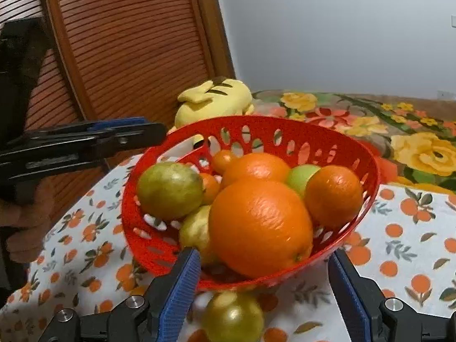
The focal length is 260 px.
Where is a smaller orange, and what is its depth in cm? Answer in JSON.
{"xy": [333, 194], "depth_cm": 17.2}
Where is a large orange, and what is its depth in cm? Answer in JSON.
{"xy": [260, 228], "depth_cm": 16.5}
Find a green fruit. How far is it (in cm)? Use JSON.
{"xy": [170, 189], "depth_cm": 21.8}
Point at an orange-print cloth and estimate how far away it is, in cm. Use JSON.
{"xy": [437, 243], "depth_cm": 22.7}
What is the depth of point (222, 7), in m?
1.84
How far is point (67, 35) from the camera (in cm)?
53.3
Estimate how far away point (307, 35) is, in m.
1.75
